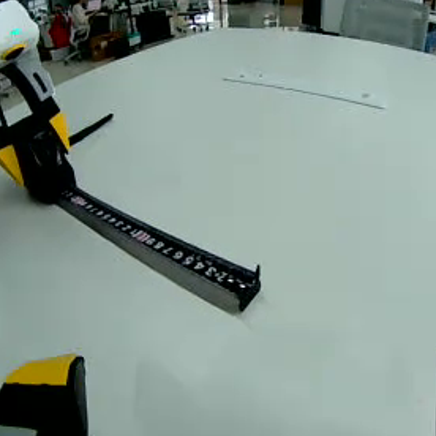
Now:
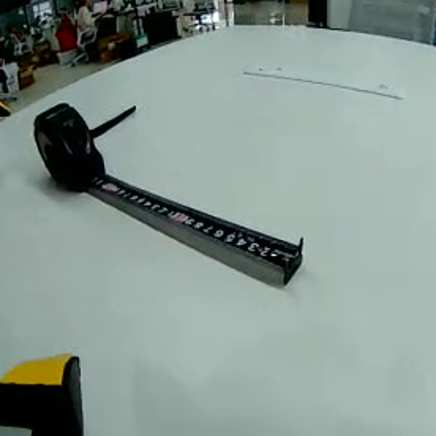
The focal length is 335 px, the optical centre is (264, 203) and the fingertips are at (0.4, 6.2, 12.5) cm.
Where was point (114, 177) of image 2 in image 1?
[83, 190]
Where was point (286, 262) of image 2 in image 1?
[242, 289]
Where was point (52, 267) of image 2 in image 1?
[20, 282]
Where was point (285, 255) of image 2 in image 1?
[240, 282]
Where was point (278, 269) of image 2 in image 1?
[234, 296]
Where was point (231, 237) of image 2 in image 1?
[189, 260]
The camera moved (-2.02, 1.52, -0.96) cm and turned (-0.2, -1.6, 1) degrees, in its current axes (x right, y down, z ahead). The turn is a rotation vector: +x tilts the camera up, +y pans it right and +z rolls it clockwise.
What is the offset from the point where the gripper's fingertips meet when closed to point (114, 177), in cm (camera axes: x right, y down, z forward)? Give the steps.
Same point in image 1: (83, 190)
Lens distortion: too large to triangulate
Depth: about 31.4 cm
Right of the camera: about -15.2 cm
Down from the camera: about -2.7 cm
From the fingertips = (right, down, depth) - fingertips = (-15.2, -2.7, 31.4) - (0.4, 6.2, 12.5) = (-15.6, -8.9, 18.9) cm
Is that point where the fingertips would close? no
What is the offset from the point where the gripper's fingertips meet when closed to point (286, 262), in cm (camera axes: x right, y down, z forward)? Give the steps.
Same point in image 1: (242, 289)
Lens distortion: small
With the camera's turn undone = (242, 289) rotated by (0.2, 1.6, -1) degrees = (253, 288)
Parallax in x = 253 - 286 = -33 px
Pixels from centre = 253 - 264 = -11 px
Depth = (focal length * move right - pixels from centre * move ahead) / parallax = (335 * (-2.02) - (-11) * (-0.96)) / (-33) = (-676.7 - 10.56) / (-33) = -687.26 / (-33) = 20.8 cm
Right of the camera = (x - centre x) * depth / focal length = (286 - 264) * 20.8 / 335 = 1.4 cm
Down from the camera = (y - centre y) * depth / focal length = (262 - 203) * 20.8 / 335 = 3.7 cm
From the fingertips = (right, down, depth) - fingertips = (1.4, 3.7, 20.8) - (0.4, 6.2, 12.5) = (1.0, -2.5, 8.3) cm
Is that point where the fingertips would close? no
